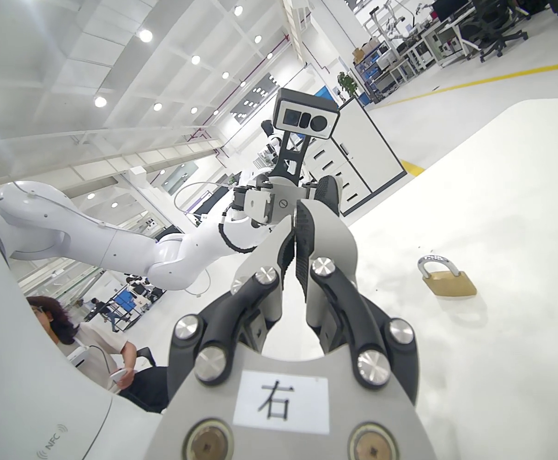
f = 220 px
Can you tell me whether the spot at pixel (x=490, y=266) or the spot at pixel (x=472, y=72) is closer to the camera? Answer in a sentence.
The closer one is the spot at pixel (x=490, y=266).
Of the two, the spot at pixel (x=336, y=172) and the spot at pixel (x=148, y=37), which one is farther back? Answer in a sentence.
The spot at pixel (x=148, y=37) is the farther one.
In this picture, how far from the camera is the spot at pixel (x=208, y=138)? Round it. Tell me briefly.
5.8 meters, roughly.
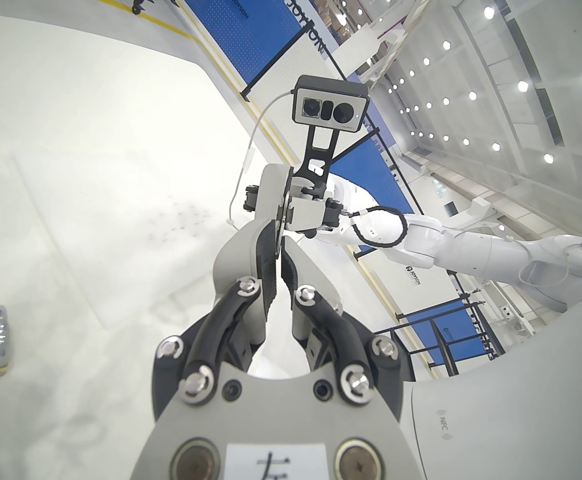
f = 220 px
Can you tell me whether the spot at pixel (x=441, y=68) or the spot at pixel (x=134, y=389) is closer to the camera? Answer in a sentence.
The closer one is the spot at pixel (x=134, y=389).
Of the two, the spot at pixel (x=122, y=120) and the spot at pixel (x=167, y=58), which one is farther back? Answer in a sentence.
The spot at pixel (x=167, y=58) is the farther one.
In this picture, how far from the camera is the spot at pixel (x=421, y=281)? Round it. Tell me briefly.
3.7 meters, roughly.
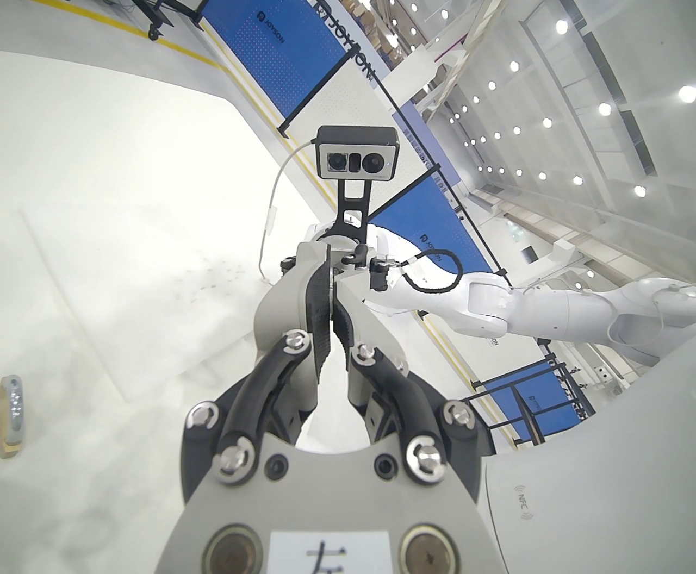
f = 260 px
Can you tell me whether the spot at pixel (x=578, y=124) or the spot at pixel (x=345, y=170) is closer to the camera? Answer in a sentence.
The closer one is the spot at pixel (x=345, y=170).
Of the two, the spot at pixel (x=278, y=16) and the spot at pixel (x=495, y=363), which one is farther back? Answer in a sentence.
The spot at pixel (x=495, y=363) is the farther one.
In this picture, how far from the camera is the spot at pixel (x=578, y=152)? Round it. Tell me briefly.
5.2 meters, roughly.
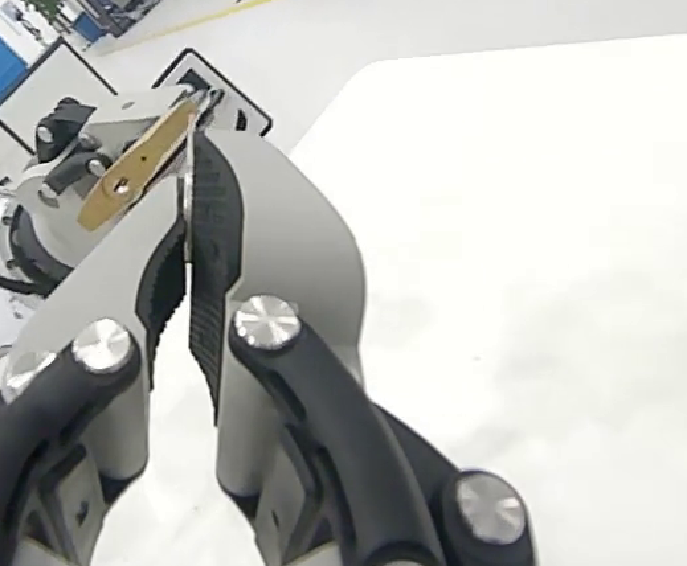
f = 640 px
Can you tell me whether the spot at pixel (x=3, y=427) or the spot at pixel (x=601, y=232) is closer to the camera? Answer in a sentence.
The closer one is the spot at pixel (x=3, y=427).
Of the two, the spot at pixel (x=600, y=487) and the spot at pixel (x=572, y=90), which one is farther back? Answer in a sentence.
The spot at pixel (x=572, y=90) is the farther one.
In this picture, how far from the camera is the spot at pixel (x=7, y=236)? Round it. Tell me briefly.
0.3 meters, roughly.
